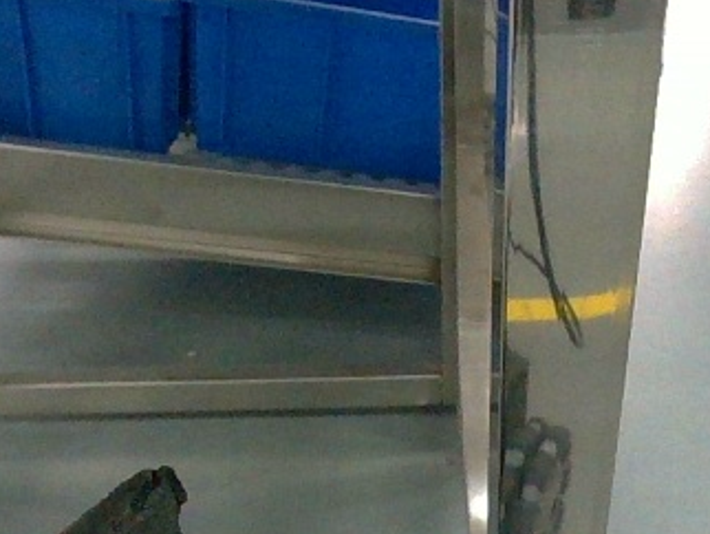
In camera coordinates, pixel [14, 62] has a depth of 91.6 centimeters.
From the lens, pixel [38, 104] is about 93.8 centimeters away.
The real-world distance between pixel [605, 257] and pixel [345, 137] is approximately 72.7 centimeters.
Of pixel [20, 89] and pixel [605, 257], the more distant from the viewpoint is pixel [20, 89].
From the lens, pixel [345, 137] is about 94.6 centimeters away.
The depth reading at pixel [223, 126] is 94.2 centimeters.
